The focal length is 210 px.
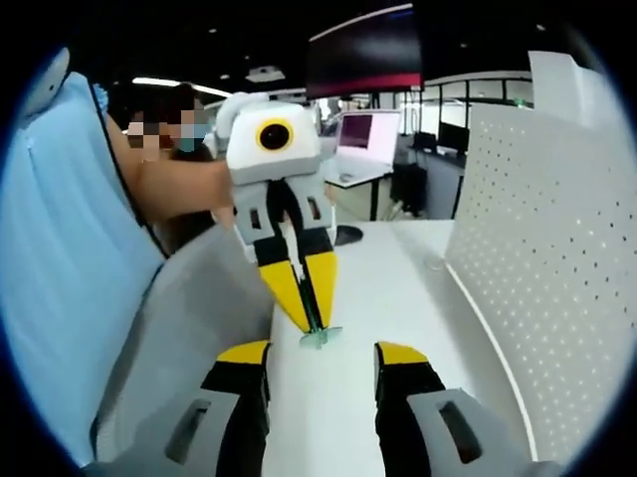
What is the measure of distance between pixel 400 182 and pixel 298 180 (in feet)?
8.94

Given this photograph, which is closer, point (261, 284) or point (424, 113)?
point (261, 284)

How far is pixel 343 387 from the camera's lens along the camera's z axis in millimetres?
243

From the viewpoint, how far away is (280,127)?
0.443ft

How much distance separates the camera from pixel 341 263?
0.47m

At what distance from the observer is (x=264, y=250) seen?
13.7cm

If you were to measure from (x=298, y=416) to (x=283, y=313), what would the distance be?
7.35 inches

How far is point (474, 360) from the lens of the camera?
241mm

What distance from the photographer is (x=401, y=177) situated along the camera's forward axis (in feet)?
8.27

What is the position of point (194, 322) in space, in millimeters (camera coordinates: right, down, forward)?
(-164, 98, 223)

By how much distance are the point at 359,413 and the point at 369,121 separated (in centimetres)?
92.2

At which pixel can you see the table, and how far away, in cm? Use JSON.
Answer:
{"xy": [388, 298], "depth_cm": 37.8}

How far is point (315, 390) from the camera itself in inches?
9.46

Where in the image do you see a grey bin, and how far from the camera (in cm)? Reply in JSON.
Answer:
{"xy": [189, 318], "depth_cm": 21.8}

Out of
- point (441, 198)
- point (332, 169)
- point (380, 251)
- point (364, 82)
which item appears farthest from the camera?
point (441, 198)

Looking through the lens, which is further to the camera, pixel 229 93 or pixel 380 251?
pixel 229 93

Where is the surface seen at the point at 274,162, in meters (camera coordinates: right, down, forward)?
(-0.039, -0.067, 0.156)

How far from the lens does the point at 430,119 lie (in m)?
3.71

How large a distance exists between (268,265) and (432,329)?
1.032 feet
